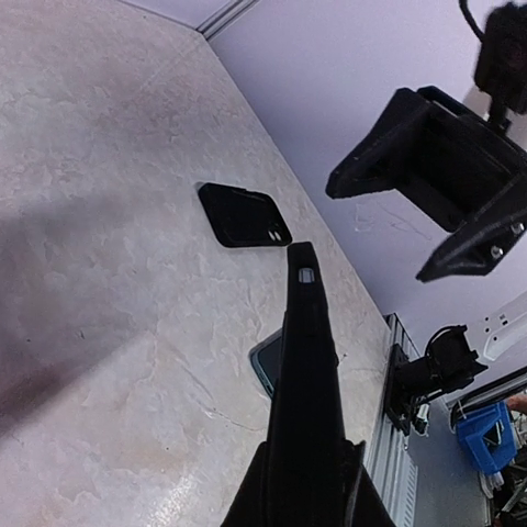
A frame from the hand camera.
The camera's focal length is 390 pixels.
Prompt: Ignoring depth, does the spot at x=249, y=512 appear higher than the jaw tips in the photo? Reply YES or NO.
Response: NO

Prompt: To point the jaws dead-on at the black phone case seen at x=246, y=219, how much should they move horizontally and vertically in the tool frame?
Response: left 6.2 cm, down 6.3 cm

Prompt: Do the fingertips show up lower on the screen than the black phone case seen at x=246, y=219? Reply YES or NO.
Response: YES

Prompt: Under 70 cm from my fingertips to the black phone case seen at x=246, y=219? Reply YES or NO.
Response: YES

